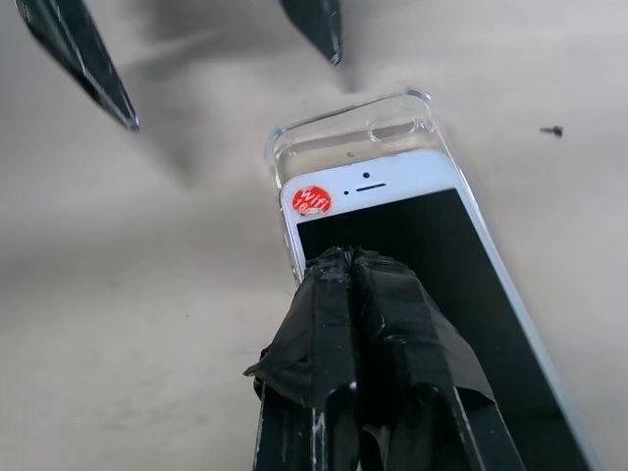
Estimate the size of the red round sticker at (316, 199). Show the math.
Physical span: about 1.2 cm
Endpoints: (291, 201), (331, 198)
Span in the image = sqrt((331 - 291)^2 + (201 - 198)^2) = 40 px
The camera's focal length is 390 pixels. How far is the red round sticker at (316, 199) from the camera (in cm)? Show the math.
Distance from the camera = focal length * physical span / span in the image = 390 * 1.2 / 40 = 11.7 cm
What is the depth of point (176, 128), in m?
0.14
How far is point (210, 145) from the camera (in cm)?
13.7
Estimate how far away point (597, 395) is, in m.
0.10
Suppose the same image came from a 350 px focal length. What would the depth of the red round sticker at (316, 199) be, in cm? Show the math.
Distance from the camera = focal length * physical span / span in the image = 350 * 1.2 / 40 = 10.5 cm
